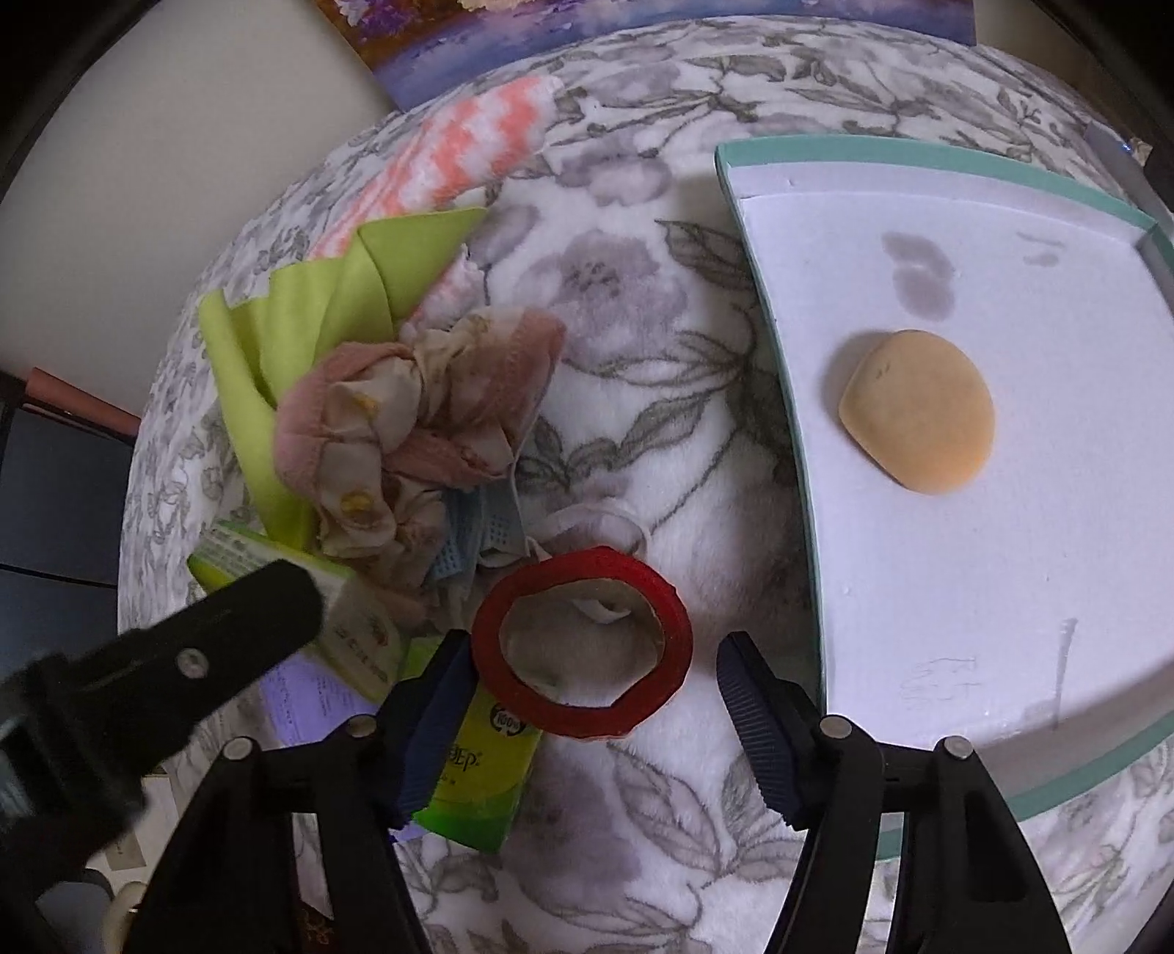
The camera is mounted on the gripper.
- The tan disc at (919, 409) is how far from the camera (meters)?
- Around 0.097 m.
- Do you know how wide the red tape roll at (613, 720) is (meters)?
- Around 0.051 m.
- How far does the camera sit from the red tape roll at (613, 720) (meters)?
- Around 0.102 m.
